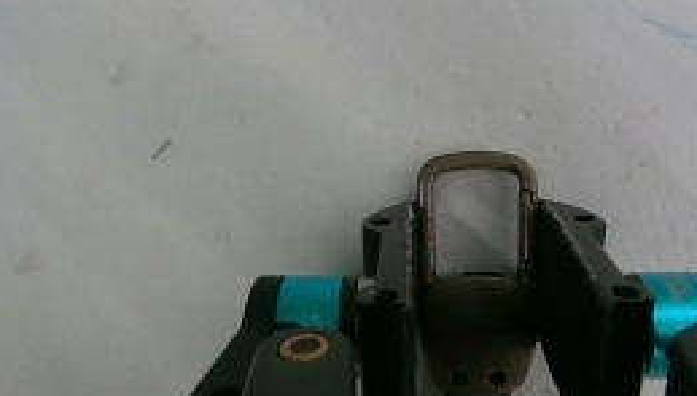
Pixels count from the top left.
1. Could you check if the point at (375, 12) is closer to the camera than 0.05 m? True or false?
false
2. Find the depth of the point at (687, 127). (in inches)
4.1
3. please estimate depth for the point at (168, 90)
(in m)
0.111
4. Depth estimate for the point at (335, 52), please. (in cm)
10.9
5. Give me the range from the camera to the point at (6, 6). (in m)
0.113
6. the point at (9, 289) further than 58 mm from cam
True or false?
true
